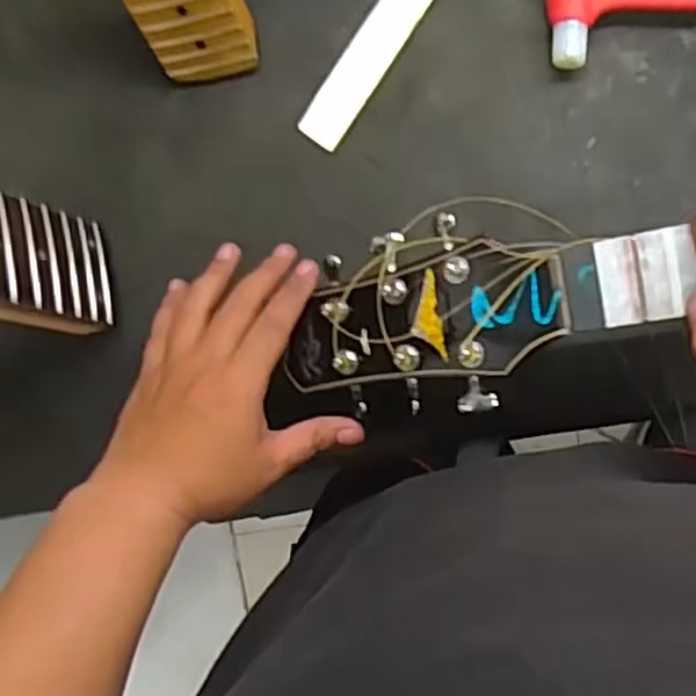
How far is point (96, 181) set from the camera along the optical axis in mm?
532

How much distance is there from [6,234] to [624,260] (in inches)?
12.77

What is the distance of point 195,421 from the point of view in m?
0.431

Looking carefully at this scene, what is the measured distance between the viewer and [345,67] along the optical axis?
0.517 m

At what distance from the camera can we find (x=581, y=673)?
0.187 metres

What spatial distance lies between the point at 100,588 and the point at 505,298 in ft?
0.796

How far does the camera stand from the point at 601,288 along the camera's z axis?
389mm

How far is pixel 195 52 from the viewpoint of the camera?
500 mm

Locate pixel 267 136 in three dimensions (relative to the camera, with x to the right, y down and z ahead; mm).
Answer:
(-46, -130, 523)

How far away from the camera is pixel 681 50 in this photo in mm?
481

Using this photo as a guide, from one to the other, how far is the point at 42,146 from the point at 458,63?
262mm

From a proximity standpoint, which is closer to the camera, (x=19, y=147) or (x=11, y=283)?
(x=11, y=283)

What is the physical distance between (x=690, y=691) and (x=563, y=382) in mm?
327

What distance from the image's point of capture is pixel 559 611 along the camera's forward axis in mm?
213

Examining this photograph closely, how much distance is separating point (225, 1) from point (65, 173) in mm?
147

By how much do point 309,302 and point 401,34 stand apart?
7.31 inches

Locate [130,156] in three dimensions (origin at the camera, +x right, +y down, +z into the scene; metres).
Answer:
(-0.131, -0.117, 0.534)

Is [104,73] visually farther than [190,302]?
Yes

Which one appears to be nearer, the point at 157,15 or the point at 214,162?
the point at 157,15

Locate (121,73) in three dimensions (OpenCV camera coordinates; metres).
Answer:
(-0.136, -0.167, 0.537)

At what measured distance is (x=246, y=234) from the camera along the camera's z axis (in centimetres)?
52.4
